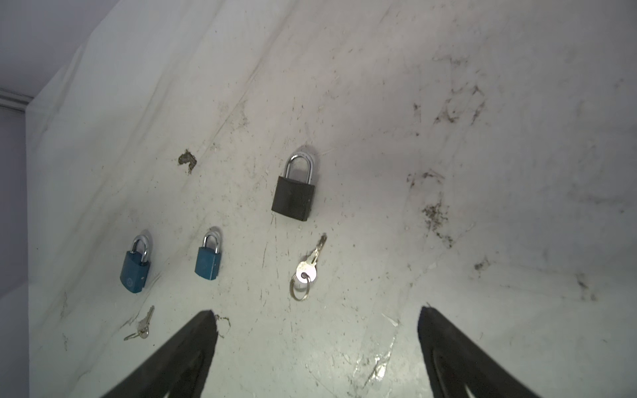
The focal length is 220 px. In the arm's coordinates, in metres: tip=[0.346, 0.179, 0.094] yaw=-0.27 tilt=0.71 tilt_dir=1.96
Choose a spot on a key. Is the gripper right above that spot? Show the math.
Key: pixel (306, 270)
Where the gripper would land: (361, 273)
Offset right in the image ~ -0.045 m
Offset up in the image ~ -0.002 m
Image right, in the arm's axes = (cos(yaw), sin(yaw)) = (cos(-0.27), sin(-0.27)) = (0.964, -0.267)
Image up, in the arm's axes = (-sin(yaw), cos(yaw)) = (0.267, 0.964)
Move = offset right * image right + offset up * image up = -0.045 * (0.964, -0.267) + (-0.002) * (0.267, 0.964) = (-0.044, 0.010) m
Goal = tip + move = (0.346, 0.179) + (-0.044, 0.010) = (0.302, 0.189) m
Length of the move = sqrt((-0.044)**2 + 0.010**2) = 0.045 m
Lined up (within 0.02 m)? 0.045 >= 0.02, so no
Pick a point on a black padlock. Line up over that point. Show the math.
Black padlock: pixel (295, 192)
Where the gripper would land: (361, 273)
Offset right in the image ~ -0.049 m
Offset up in the image ~ 0.057 m
Image right, in the arm's axes = (cos(yaw), sin(yaw)) = (cos(-0.27), sin(-0.27)) = (0.964, -0.267)
Image up, in the arm's axes = (-sin(yaw), cos(yaw)) = (0.267, 0.964)
Move = offset right * image right + offset up * image up = -0.049 * (0.964, -0.267) + 0.057 * (0.267, 0.964) = (-0.032, 0.068) m
Goal = tip + move = (0.346, 0.179) + (-0.032, 0.068) = (0.314, 0.247) m
Length of the move = sqrt((-0.032)**2 + 0.068**2) = 0.075 m
Already lined up (within 0.02 m)? 0.075 >= 0.02, so no
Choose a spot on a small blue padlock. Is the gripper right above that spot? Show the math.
Small blue padlock: pixel (136, 267)
Where the gripper would land: (361, 273)
Offset right in the image ~ -0.267 m
Offset up in the image ~ -0.019 m (measured in the arm's xy plane; from this camera angle, the point appears above the landing spot)
Image right, in the arm's axes = (cos(yaw), sin(yaw)) = (cos(-0.27), sin(-0.27)) = (0.964, -0.267)
Image up, in the arm's axes = (-sin(yaw), cos(yaw)) = (0.267, 0.964)
Move = offset right * image right + offset up * image up = -0.267 * (0.964, -0.267) + (-0.019) * (0.267, 0.964) = (-0.262, 0.053) m
Goal = tip + move = (0.346, 0.179) + (-0.262, 0.053) = (0.084, 0.232) m
Length of the move = sqrt((-0.262)**2 + 0.053**2) = 0.267 m
Lined up (within 0.02 m)? 0.267 >= 0.02, so no
